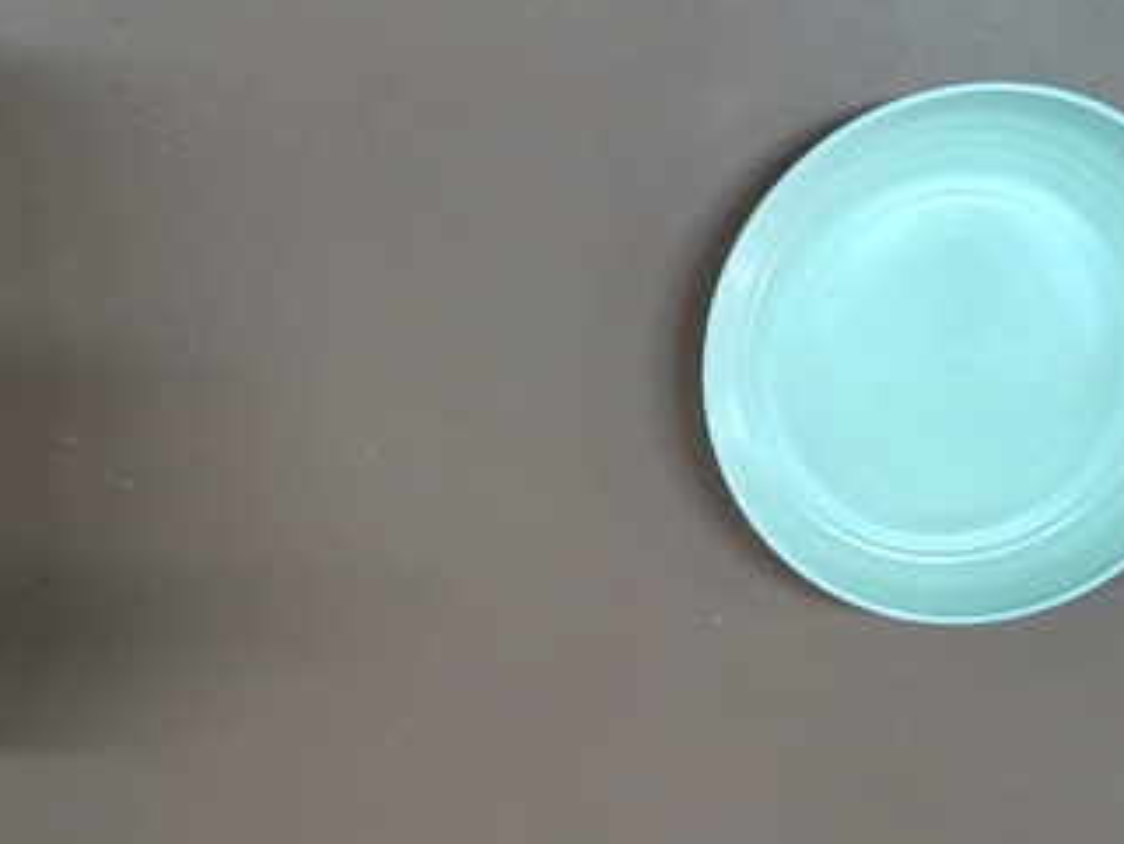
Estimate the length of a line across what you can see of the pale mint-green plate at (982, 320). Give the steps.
Real size ≈ 19.9 cm
Edge pixels: (976, 85), (976, 621)
Size in the image = 621 − 85 = 536 px
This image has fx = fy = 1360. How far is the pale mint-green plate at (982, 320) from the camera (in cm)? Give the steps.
Depth = focal length × real size / size in the image = 1360 × 19.9 / 536 = 50.5 cm
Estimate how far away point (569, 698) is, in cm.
54.2
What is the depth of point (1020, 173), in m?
0.489
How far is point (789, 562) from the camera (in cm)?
50.5
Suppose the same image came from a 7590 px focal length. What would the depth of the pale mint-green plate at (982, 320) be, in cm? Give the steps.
Depth = focal length × real size / size in the image = 7590 × 19.9 / 536 = 281.8 cm
